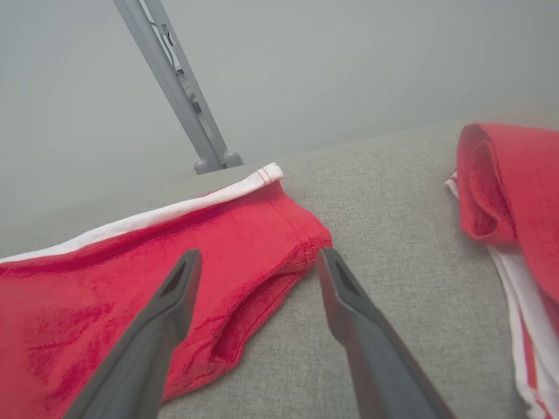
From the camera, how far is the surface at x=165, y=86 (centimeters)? That's 58.1 centimeters.
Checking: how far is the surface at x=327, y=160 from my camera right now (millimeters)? It's about 316 millimeters away.
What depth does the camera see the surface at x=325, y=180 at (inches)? Roughly 11.3 inches from the viewpoint.
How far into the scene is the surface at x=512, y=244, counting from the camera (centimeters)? Maybe 15.6 centimeters.
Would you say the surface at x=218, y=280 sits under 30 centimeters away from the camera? yes
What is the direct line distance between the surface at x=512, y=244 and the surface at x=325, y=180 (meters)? About 0.160 meters, straight-line.
